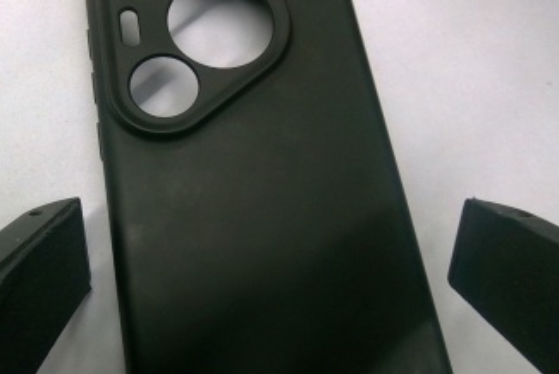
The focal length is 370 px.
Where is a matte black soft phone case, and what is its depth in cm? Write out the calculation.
Position in the image: (251, 224)
Endpoints: (113, 226), (403, 191)
Apparent span = √((403 - 113)² + (226 - 191)²) = 292 px
Real span ≈ 7.6 cm
Depth = focal length × real span / apparent span = 370 × 7.6 / 292 = 9.6 cm
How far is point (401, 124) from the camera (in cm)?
11.4
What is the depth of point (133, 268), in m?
0.089
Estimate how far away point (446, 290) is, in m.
0.105
